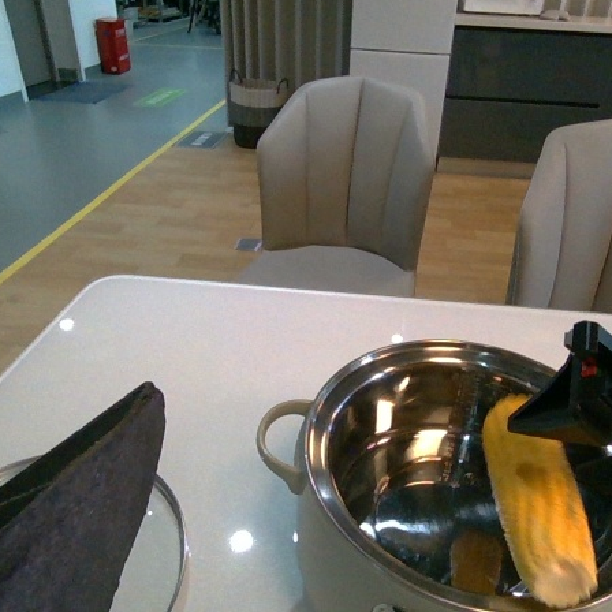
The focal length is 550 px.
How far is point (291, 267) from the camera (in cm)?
150.3
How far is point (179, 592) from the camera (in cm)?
41.8
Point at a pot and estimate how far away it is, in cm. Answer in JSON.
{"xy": [387, 476], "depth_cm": 45.5}
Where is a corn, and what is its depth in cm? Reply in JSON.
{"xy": [543, 512], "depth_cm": 30.7}
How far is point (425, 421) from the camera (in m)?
0.468
